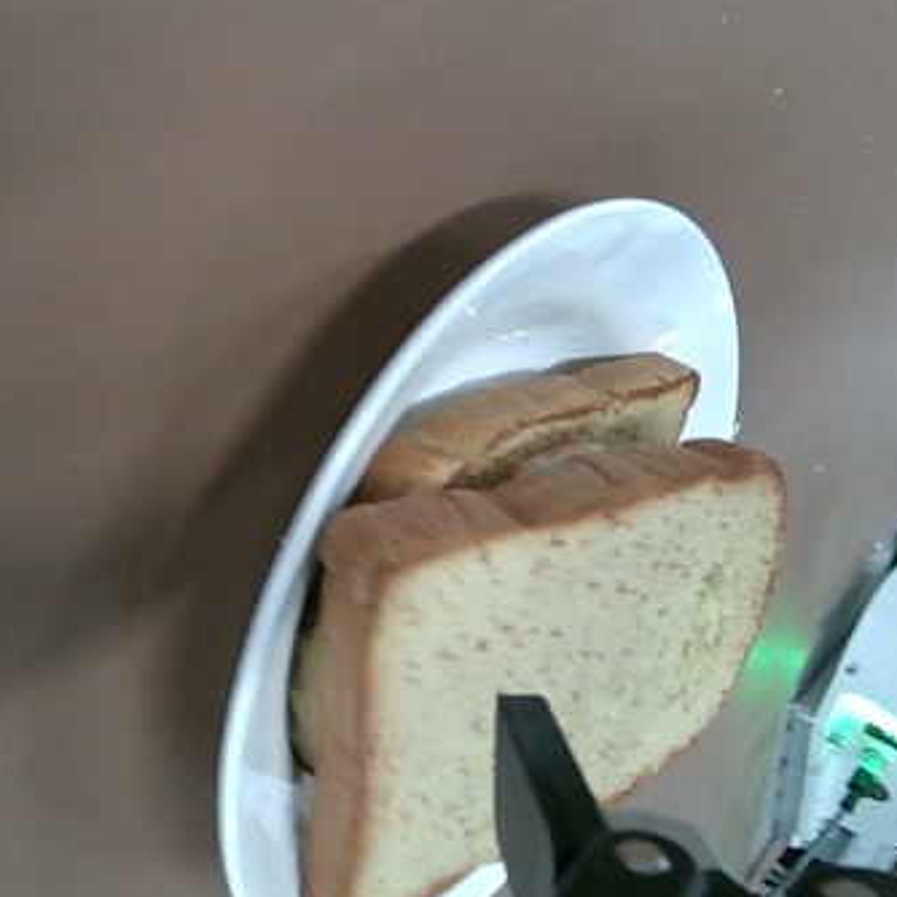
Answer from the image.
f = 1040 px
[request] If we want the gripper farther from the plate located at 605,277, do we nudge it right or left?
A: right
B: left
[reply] B
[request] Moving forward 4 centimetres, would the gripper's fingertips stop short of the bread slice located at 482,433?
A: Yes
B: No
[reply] A
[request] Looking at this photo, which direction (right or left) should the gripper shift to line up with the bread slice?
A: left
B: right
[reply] B
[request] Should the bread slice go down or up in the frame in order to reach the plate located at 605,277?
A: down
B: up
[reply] B
